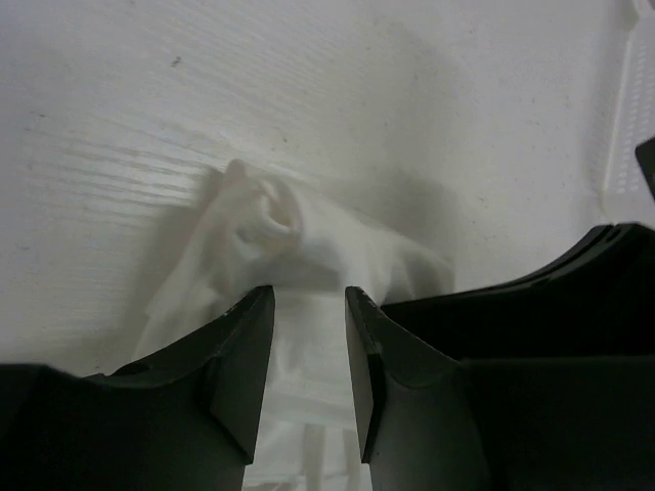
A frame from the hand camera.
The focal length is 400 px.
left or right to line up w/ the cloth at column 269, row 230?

left

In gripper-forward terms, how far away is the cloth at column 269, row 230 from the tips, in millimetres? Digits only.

27

